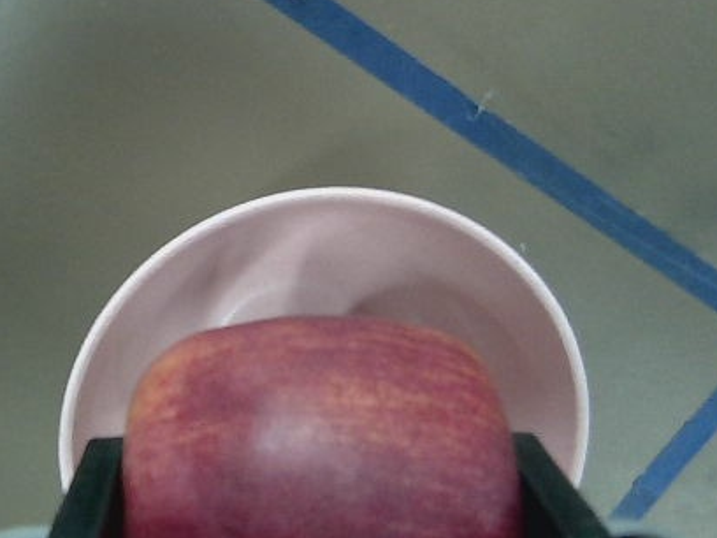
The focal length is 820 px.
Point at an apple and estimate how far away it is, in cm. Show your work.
Position in the image: (324, 487)
Edges: (125, 511), (519, 511)
Size in pixels = 519 - 125 = 394 px
Actual size ≈ 6.3 cm
Distance = focal length × actual size / size in pixels = 820 × 6.3 / 394 = 13.1 cm
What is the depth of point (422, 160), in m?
0.22
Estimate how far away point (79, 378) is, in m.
0.19
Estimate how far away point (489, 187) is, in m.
0.23
